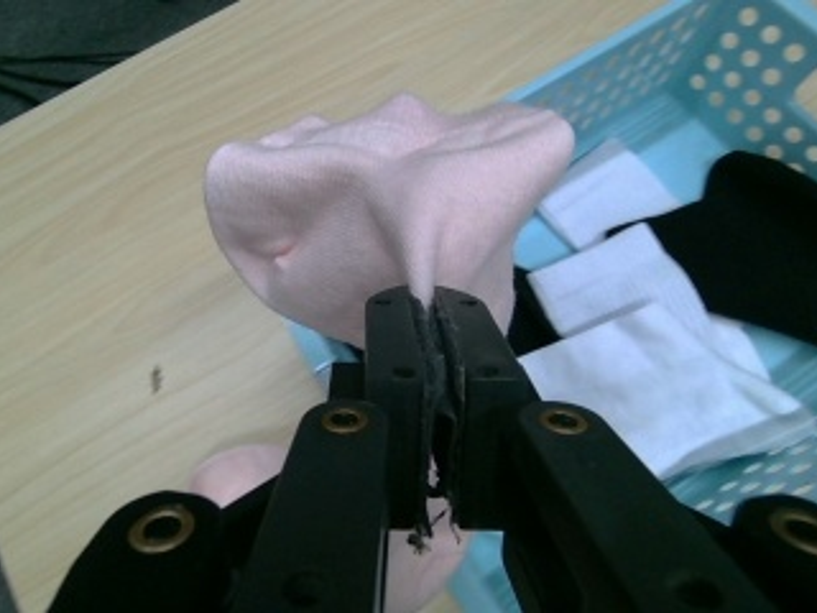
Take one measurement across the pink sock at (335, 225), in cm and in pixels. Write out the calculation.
Real span ≈ 9.1 cm
Endpoints: (217, 240), (539, 201)
Apparent span = √((539 - 217)² + (240 - 201)²) = 324 px
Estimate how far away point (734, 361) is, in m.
0.279
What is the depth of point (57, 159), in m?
0.364
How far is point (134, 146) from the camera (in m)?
0.364
